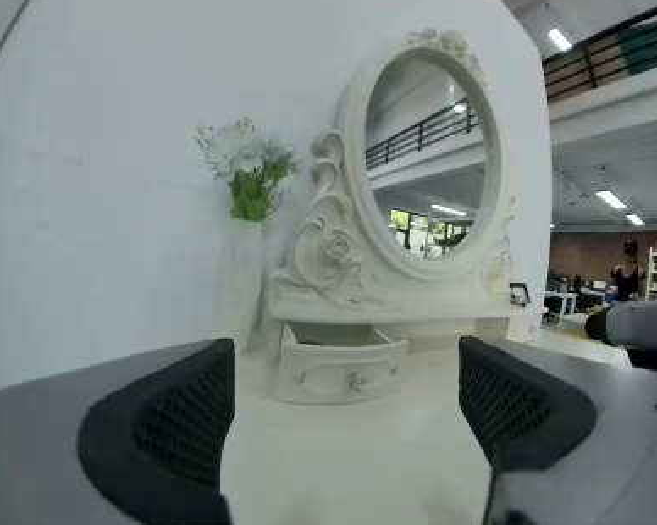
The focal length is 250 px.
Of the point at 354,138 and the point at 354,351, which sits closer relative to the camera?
the point at 354,351

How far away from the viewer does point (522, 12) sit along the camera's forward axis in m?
2.253

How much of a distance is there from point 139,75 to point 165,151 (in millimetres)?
182

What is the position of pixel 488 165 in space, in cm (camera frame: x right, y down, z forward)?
(49.0, -28.6, 65.3)

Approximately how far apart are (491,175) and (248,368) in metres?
0.786

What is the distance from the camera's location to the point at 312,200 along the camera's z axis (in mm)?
478

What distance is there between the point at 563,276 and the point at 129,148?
7566mm

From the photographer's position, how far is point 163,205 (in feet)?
1.445

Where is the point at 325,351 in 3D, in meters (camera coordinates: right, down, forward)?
(-0.004, 0.104, 0.297)

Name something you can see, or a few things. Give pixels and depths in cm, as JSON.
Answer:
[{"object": "drawer", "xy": [344, 363], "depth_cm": 30.2}]

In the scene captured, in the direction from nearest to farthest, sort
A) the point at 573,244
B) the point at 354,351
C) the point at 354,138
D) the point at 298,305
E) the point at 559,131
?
the point at 354,351 < the point at 298,305 < the point at 354,138 < the point at 559,131 < the point at 573,244

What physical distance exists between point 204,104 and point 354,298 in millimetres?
493

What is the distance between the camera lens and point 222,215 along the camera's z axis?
478mm

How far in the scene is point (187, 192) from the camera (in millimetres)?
451

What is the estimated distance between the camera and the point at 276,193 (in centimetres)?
39.3

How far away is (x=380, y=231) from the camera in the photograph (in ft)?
1.684

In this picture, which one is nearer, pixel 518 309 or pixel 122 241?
pixel 122 241

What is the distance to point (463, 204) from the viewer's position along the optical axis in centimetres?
64.7
